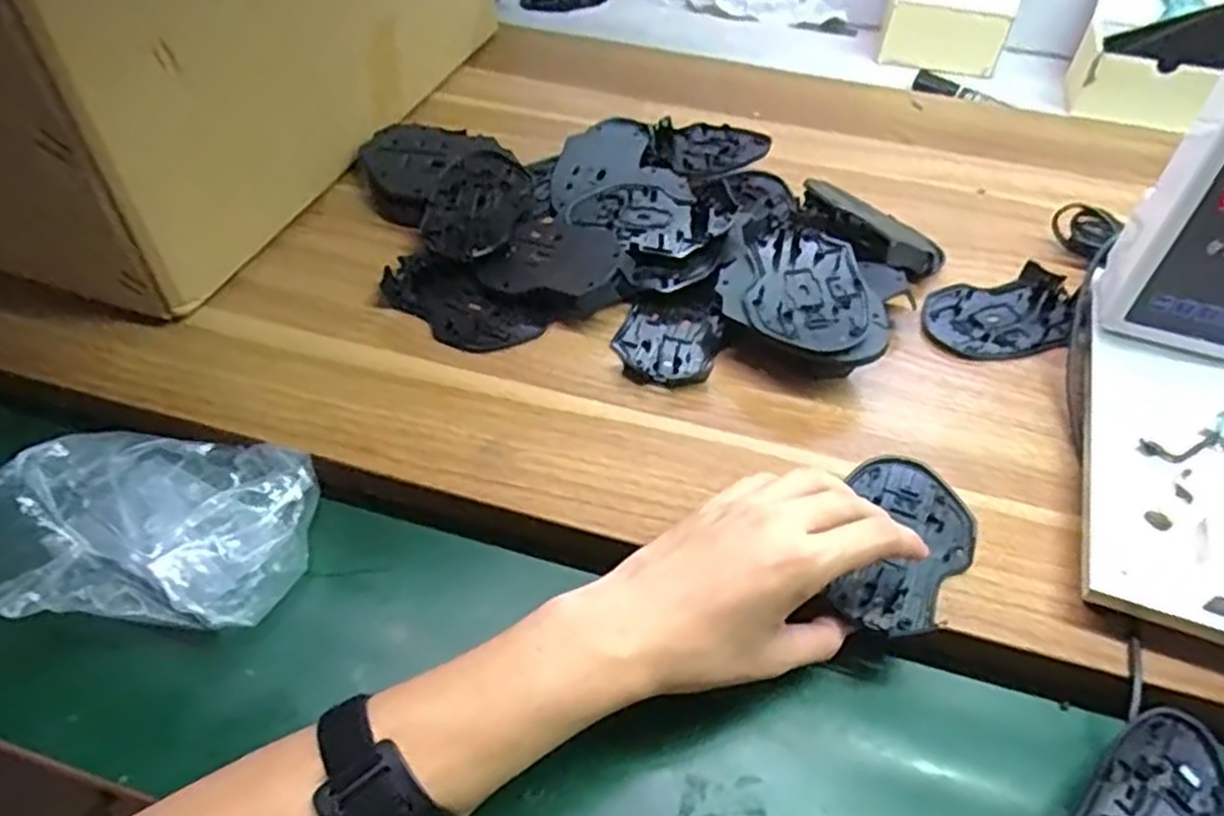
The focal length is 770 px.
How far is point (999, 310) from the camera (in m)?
0.521
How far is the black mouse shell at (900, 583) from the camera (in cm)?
40.4
